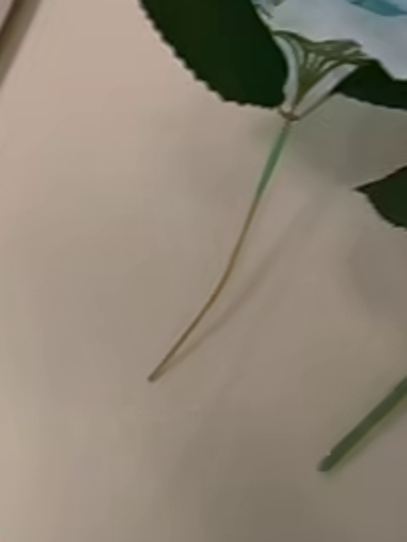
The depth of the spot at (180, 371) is 46.1 centimeters.
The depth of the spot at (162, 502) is 44.4 centimeters.
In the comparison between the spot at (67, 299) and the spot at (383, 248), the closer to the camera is the spot at (383, 248).
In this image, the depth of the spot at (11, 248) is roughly 64.3 centimeters.
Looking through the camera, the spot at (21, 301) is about 60.9 centimeters away.
